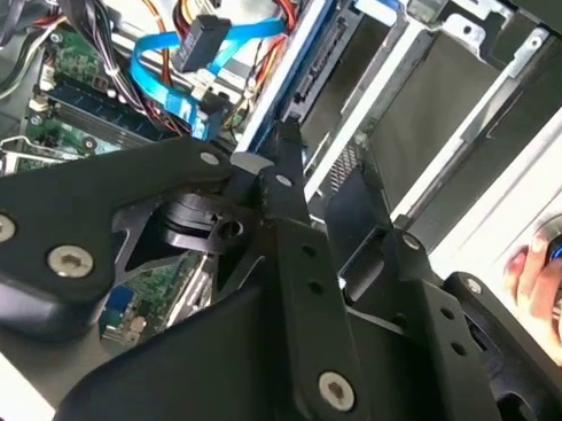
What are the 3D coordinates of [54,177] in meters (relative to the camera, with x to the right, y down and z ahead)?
(-0.040, -0.006, 0.080)

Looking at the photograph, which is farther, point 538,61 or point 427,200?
point 427,200

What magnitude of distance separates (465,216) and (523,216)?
251 mm

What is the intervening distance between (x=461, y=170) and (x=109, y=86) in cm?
26.0

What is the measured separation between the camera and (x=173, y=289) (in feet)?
1.379

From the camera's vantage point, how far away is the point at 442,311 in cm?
9.4

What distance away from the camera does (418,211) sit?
212 mm

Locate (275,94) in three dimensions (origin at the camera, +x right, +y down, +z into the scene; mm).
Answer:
(-2, -53, 208)

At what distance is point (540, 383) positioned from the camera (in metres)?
0.091

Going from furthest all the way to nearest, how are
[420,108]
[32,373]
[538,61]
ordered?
[420,108]
[538,61]
[32,373]

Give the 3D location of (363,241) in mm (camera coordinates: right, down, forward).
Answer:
(23, 9, 130)

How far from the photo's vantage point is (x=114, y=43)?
1.103 feet

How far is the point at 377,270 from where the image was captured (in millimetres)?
126

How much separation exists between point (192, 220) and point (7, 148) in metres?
0.310

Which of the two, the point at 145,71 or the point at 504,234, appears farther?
the point at 504,234

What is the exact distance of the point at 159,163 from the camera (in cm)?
9.9

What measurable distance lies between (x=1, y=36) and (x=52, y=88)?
7.5cm

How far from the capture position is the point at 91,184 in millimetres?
83

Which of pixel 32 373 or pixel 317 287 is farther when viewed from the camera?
pixel 317 287

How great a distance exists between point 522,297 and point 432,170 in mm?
283

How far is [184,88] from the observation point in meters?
0.306

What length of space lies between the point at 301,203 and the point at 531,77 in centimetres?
12.1

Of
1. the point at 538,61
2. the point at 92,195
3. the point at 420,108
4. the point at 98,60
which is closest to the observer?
the point at 92,195
